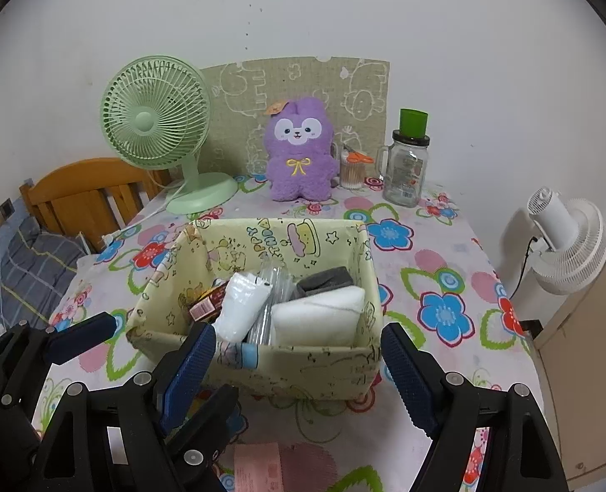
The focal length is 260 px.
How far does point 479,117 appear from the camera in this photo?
0.450m

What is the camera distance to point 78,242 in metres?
0.726

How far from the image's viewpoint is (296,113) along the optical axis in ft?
1.566

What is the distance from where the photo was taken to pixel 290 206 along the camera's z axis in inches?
19.05

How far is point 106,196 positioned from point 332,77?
2.559 ft

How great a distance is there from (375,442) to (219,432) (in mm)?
165

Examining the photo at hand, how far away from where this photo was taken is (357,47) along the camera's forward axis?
410 millimetres

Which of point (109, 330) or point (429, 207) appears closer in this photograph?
point (109, 330)

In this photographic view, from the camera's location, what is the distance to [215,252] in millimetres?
293

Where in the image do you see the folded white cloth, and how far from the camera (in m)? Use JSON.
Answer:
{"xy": [319, 314], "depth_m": 0.168}

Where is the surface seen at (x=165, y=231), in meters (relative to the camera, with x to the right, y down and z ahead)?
(-0.259, -0.030, 0.439)

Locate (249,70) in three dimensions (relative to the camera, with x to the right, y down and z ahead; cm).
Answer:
(-11.4, -38.6, 46.1)

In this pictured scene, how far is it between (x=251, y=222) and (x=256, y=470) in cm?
24.1

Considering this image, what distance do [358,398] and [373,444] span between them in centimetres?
4.9

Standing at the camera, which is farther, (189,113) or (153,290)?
(189,113)

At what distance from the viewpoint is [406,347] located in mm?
91

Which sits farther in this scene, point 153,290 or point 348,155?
point 348,155

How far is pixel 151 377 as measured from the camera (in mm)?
69
